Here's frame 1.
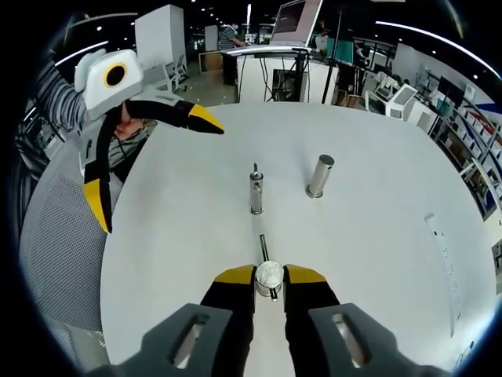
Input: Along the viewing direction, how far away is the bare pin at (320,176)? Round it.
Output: 20 cm
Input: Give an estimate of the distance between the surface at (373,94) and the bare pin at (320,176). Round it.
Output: 205 cm
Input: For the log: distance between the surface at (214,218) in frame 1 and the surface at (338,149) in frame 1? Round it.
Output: 27 cm
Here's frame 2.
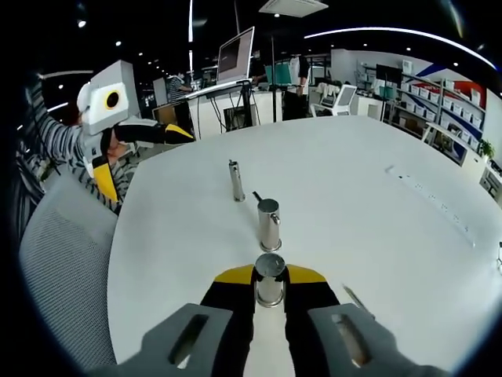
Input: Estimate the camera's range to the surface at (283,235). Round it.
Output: 20 cm
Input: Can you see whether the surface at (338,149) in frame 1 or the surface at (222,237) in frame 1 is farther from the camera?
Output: The surface at (338,149) in frame 1
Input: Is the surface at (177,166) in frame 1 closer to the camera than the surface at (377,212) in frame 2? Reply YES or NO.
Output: NO
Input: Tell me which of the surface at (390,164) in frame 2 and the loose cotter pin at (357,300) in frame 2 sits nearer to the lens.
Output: The loose cotter pin at (357,300) in frame 2
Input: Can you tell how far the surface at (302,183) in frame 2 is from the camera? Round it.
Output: 28 cm
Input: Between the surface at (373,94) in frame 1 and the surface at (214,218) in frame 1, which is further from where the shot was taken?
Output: The surface at (373,94) in frame 1
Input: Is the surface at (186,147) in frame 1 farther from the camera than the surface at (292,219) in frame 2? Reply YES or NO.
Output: YES
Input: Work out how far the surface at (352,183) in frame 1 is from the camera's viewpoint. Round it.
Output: 25 cm
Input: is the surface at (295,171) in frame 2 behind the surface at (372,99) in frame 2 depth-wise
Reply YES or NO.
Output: NO
